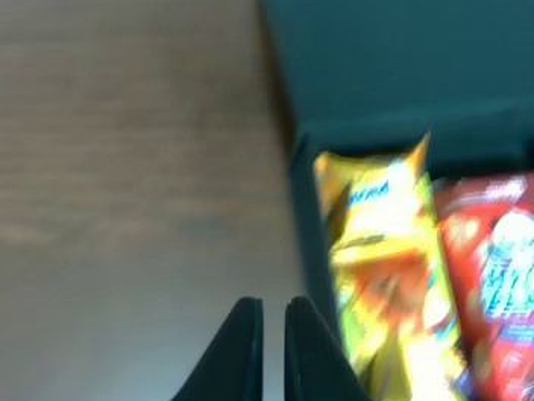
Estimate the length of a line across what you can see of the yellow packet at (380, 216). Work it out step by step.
True span ≈ 5.7 cm
Edges: (371, 157), (387, 256)
Span in pixels = √((387 - 371)² + (256 - 157)²) = 100 px
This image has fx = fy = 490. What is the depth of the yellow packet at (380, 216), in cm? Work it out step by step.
Depth = focal length · true span / span in pixels = 490 · 5.7 / 100 = 27.9 cm
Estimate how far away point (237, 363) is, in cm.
6.7
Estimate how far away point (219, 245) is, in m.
0.325
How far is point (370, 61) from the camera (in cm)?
29.7
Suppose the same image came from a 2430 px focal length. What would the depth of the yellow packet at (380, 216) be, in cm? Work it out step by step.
Depth = focal length · true span / span in pixels = 2430 · 5.7 / 100 = 138.5 cm
